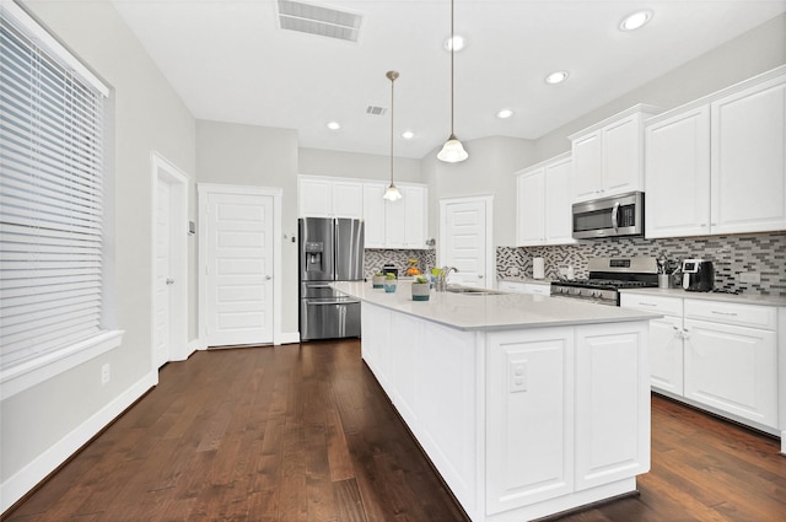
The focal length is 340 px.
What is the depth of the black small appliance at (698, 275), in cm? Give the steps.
Opposite edges: (698, 258), (698, 292)
Real size ~ 26.9 cm
Apparent size = 292 - 258 = 34 px
Depth = focal length * real size / apparent size = 340 * 26.9 / 34 = 269.0 cm
